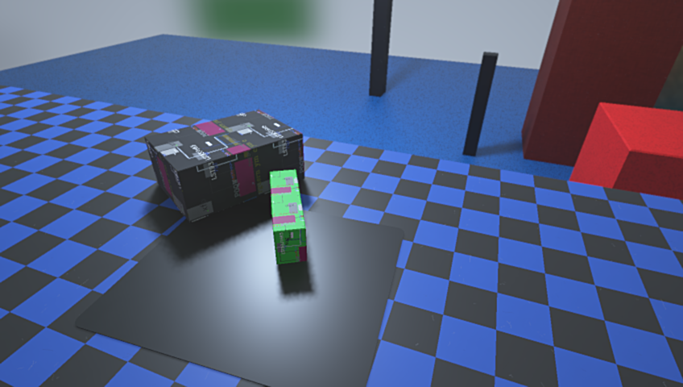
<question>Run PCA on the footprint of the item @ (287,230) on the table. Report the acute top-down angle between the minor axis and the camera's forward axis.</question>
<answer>Roughly 79°.</answer>
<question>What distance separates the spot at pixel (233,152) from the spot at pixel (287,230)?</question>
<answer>Roughly 5.6 in.</answer>
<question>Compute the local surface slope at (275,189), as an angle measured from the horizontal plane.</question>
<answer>Roughly 1°.</answer>
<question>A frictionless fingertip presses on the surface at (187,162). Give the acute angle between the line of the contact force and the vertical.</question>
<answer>Roughly 0°.</answer>
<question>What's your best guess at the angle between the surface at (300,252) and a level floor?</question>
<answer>Roughly 90°.</answer>
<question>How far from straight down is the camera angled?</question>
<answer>Roughly 58°.</answer>
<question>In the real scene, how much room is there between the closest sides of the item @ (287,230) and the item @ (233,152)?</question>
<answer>Roughly 0.8 in.</answer>
